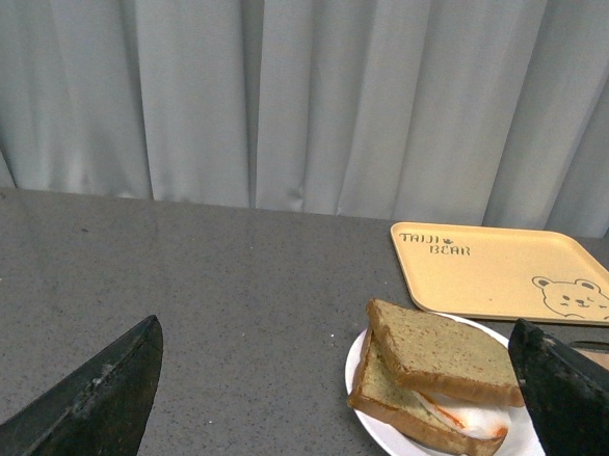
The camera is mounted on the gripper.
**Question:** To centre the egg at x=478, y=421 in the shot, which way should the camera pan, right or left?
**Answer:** Right.

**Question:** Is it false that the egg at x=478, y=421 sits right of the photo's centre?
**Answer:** No.

